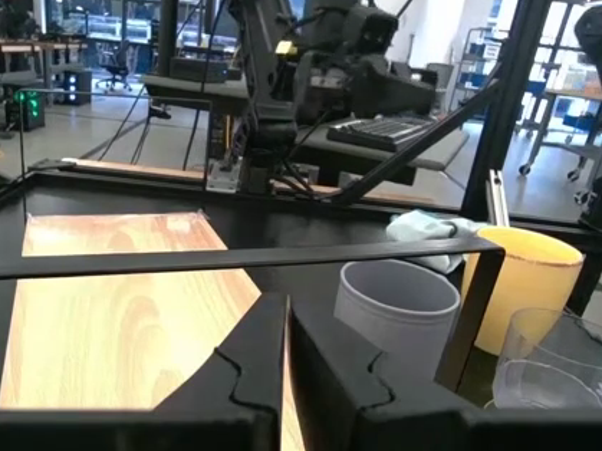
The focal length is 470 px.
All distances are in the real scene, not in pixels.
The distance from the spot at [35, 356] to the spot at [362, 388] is 282 mm.
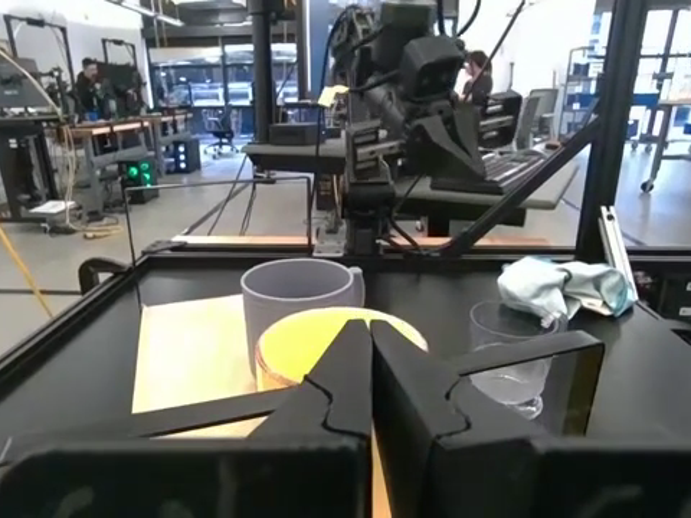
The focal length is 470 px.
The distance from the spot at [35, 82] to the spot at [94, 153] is 741 mm.
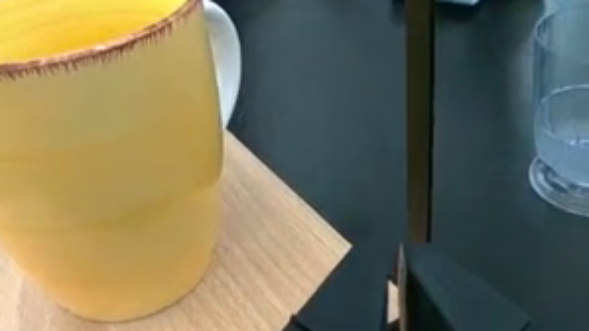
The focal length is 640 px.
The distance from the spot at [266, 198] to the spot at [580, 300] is 144 mm.
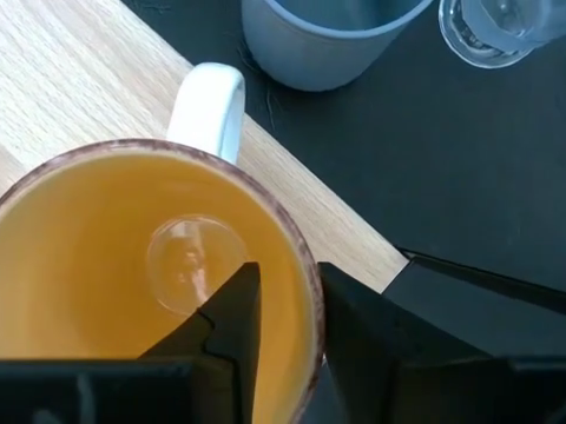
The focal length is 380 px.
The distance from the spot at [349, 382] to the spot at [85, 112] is 178 mm.
